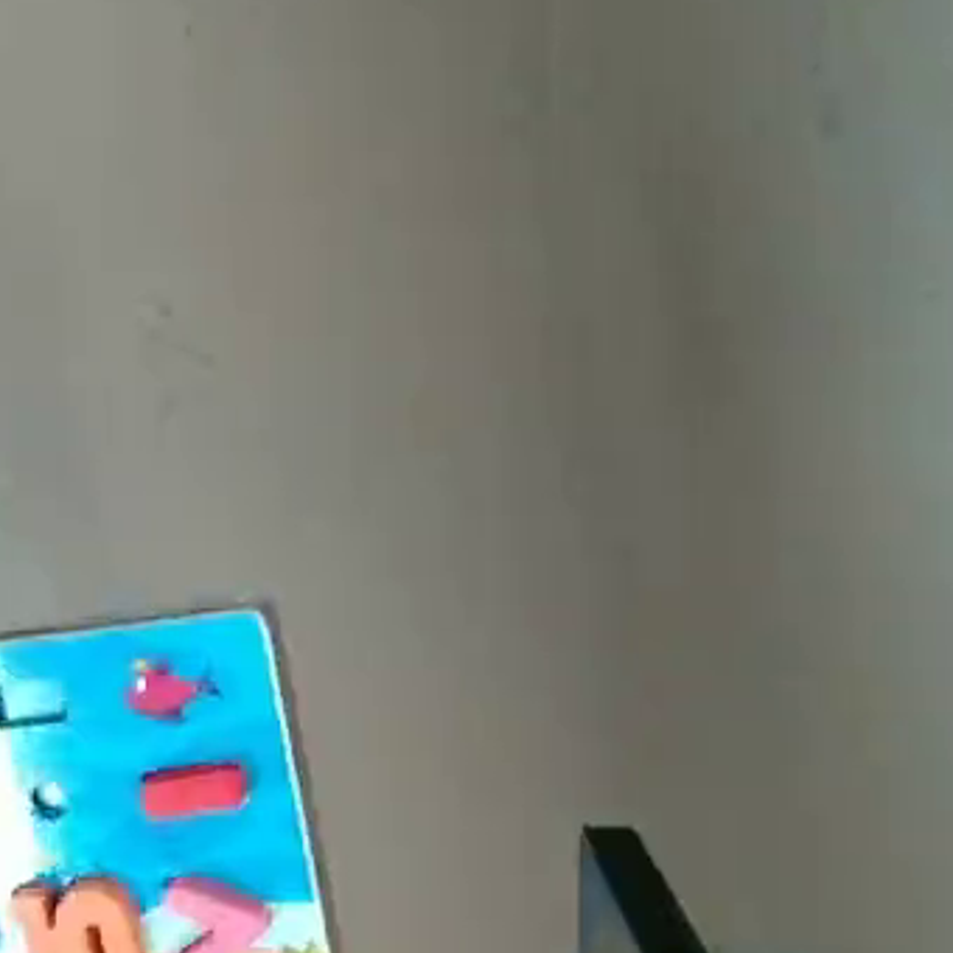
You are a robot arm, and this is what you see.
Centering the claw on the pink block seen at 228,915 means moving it 23 millimeters left and 108 millimeters down.
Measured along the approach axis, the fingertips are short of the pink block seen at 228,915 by 168 millimeters.
